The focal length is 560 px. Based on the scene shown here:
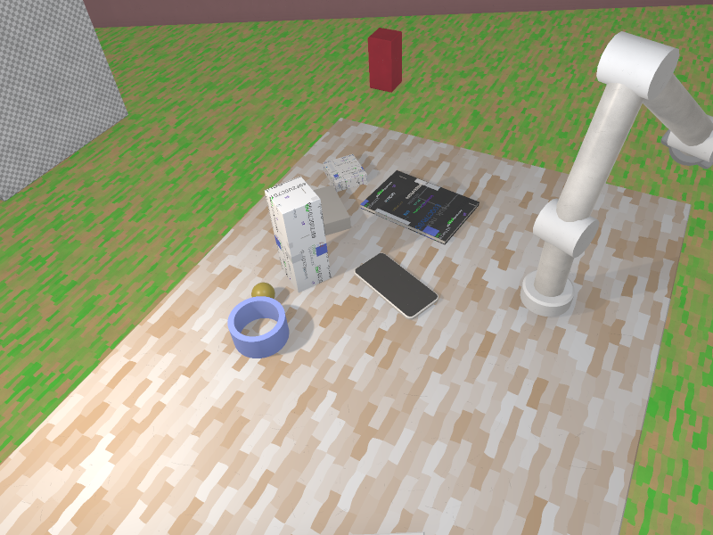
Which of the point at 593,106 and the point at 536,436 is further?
the point at 593,106

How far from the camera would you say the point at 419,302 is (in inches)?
39.39

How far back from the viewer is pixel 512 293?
101.3 cm

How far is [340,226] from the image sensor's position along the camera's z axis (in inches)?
44.94

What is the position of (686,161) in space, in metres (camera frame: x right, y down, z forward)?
(0.596, -0.191, 1.014)

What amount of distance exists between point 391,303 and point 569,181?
0.360 metres

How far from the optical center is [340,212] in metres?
1.146

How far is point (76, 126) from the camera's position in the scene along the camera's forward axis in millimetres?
2510

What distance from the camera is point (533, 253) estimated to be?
3.536 feet

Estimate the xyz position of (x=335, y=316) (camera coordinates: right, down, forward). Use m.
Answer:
(-0.037, 0.086, 1.001)

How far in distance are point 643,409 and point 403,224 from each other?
0.543 meters

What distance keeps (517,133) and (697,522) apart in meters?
1.641

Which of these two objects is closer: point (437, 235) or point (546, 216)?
point (546, 216)

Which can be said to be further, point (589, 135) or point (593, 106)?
point (593, 106)

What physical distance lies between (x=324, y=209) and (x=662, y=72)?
0.648 m

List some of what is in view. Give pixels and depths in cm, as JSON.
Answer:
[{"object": "box", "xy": [299, 233], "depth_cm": 94.8}, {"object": "book", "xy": [420, 206], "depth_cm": 117.5}, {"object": "ball", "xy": [263, 290], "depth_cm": 99.9}]

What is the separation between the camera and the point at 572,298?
95.8 centimetres

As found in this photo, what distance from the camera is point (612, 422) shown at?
833 millimetres
